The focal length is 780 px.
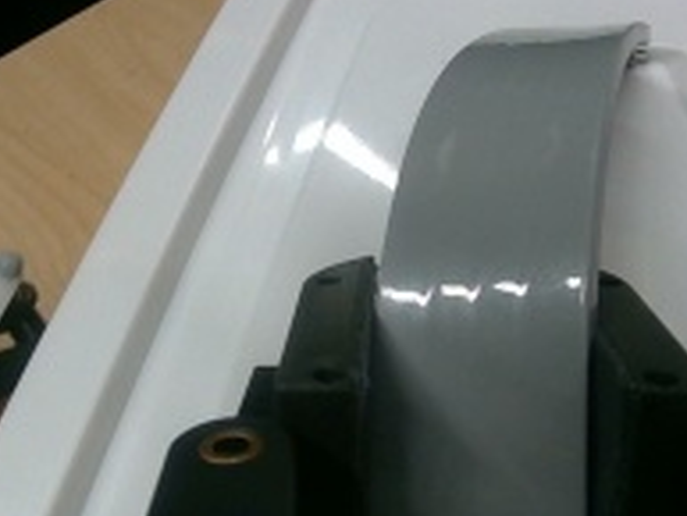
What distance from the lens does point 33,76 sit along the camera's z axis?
463 mm

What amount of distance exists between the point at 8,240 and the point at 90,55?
14.7cm

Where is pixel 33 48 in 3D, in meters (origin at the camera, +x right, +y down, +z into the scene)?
(-0.187, -0.127, 0.484)

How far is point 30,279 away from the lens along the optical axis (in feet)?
1.165

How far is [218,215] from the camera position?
19.3 cm

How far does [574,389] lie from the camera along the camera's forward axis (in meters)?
0.082

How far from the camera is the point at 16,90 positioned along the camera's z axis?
45.6 centimetres

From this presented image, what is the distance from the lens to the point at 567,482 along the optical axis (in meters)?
0.080

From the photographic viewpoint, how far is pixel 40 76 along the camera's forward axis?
1.514ft

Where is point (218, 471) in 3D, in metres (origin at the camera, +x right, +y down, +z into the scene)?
(-0.011, 0.019, 0.068)

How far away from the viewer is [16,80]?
46.4 cm

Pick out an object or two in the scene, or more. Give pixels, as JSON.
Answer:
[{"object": "grey handle", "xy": [503, 186]}]
